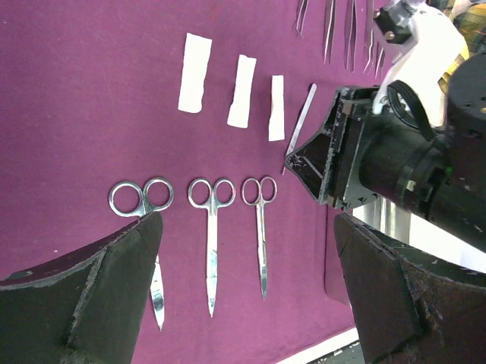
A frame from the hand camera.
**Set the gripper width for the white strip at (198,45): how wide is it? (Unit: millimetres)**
22 millimetres

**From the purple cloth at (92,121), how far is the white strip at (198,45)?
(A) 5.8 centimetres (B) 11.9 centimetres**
B

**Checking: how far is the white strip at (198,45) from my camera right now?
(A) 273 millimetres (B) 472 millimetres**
A

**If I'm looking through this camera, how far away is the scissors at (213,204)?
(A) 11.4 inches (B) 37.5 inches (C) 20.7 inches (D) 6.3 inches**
A

